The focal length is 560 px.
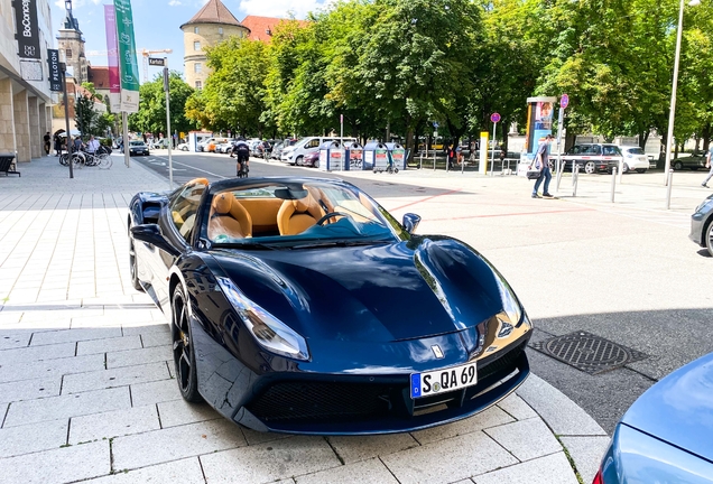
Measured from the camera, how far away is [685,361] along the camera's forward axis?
4.05 meters

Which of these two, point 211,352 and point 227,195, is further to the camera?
point 227,195

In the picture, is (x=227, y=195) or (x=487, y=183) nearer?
(x=227, y=195)

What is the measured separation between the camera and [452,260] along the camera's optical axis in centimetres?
341

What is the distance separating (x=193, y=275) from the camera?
316 centimetres

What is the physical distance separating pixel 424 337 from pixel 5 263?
6.43 meters

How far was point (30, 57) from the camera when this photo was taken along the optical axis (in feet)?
82.7

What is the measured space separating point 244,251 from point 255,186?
0.87 metres

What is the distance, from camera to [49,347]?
4.19 m

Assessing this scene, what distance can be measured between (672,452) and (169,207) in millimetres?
4045

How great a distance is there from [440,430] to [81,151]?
3368 cm

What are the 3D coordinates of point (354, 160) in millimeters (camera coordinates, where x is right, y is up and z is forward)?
(-94, 4532, 31094)

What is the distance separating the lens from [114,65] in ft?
101

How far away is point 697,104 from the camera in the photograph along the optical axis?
34688mm

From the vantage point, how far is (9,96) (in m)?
28.2

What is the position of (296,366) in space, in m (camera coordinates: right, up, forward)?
(-0.26, -0.55, 2.45)

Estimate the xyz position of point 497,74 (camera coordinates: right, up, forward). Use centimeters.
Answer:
(930, 1107, 3684)

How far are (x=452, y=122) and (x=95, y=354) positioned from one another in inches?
1296

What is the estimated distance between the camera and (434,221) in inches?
443

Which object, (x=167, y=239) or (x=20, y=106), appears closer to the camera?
(x=167, y=239)

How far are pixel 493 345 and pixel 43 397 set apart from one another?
2.69 metres

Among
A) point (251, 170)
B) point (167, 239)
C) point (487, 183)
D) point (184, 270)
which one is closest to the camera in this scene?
point (184, 270)

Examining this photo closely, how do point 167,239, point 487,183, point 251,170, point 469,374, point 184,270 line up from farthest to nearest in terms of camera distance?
point 251,170 → point 487,183 → point 167,239 → point 184,270 → point 469,374
